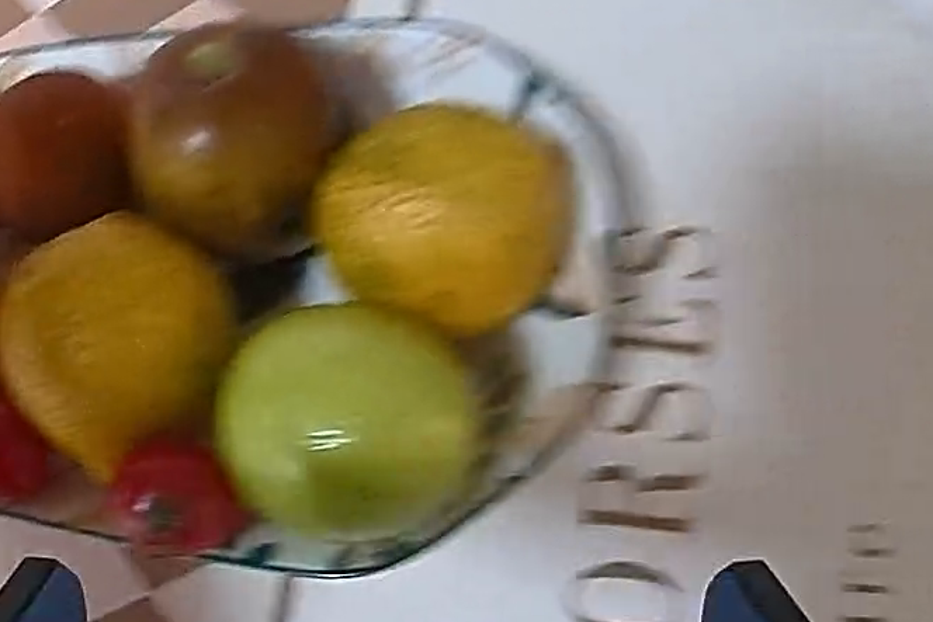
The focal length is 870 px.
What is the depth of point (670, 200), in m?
0.236
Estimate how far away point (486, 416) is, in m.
0.213
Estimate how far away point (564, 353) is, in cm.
20.6
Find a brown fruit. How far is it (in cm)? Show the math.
Position in the image: (236, 124)
Edge pixels: (177, 229), (275, 30)
Size in the image = sqrt((275 - 177)**2 + (229 - 30)**2) = 222 px
Actual size ~ 5.6 cm
Depth = focal length * actual size / size in the image = 870 * 5.6 / 222 = 21.9 cm
